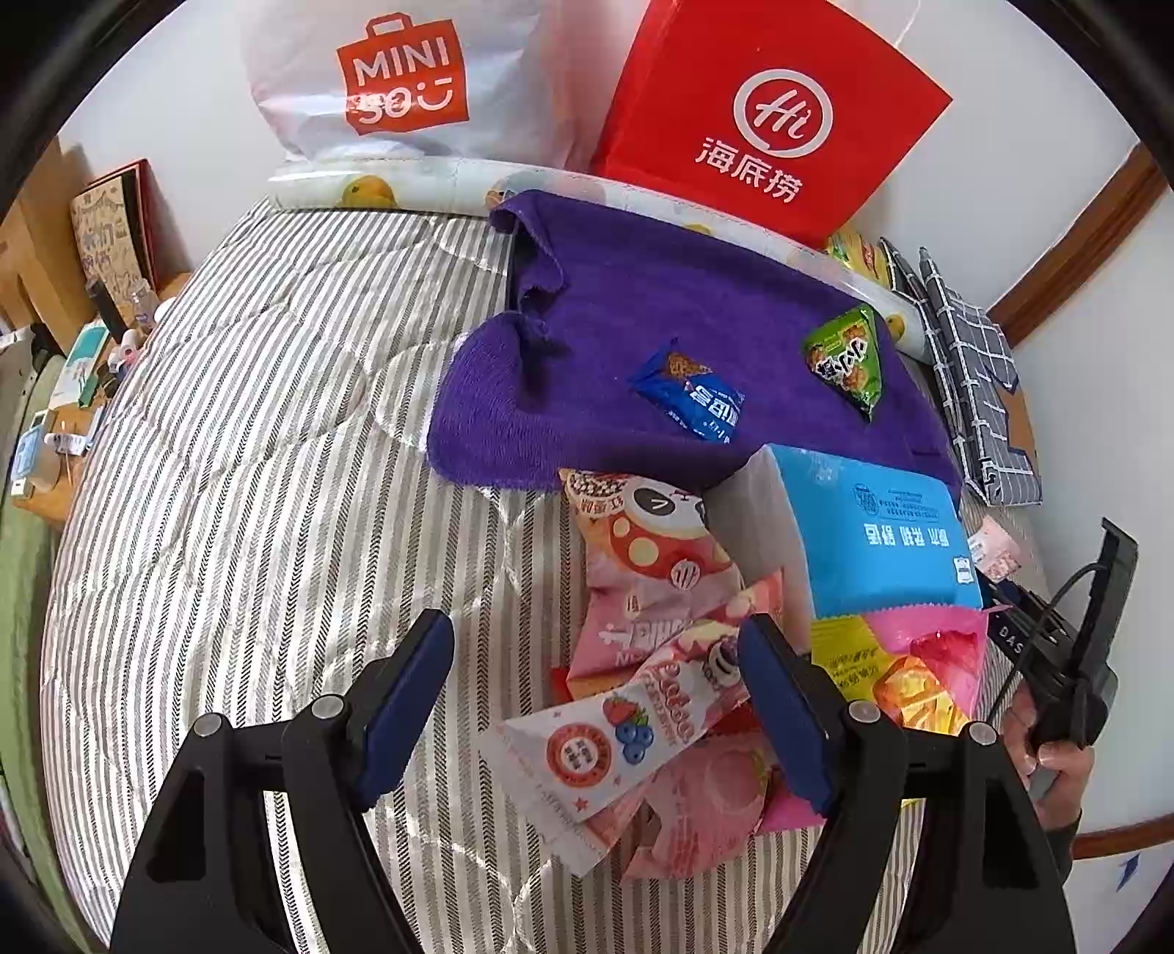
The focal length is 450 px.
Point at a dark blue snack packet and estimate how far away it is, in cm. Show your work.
Location: (687, 389)
Edge pixels: (649, 359), (734, 430)
Apparent span = √((734 - 649)² + (430 - 359)²) = 111 px
Actual span ≈ 6.0 cm
Distance = focal length × actual span / apparent span = 450 × 6.0 / 111 = 24.3 cm
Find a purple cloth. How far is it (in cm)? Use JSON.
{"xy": [577, 343], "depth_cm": 24.4}
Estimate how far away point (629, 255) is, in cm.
29.7
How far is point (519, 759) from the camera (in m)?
0.084
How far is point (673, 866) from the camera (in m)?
0.121
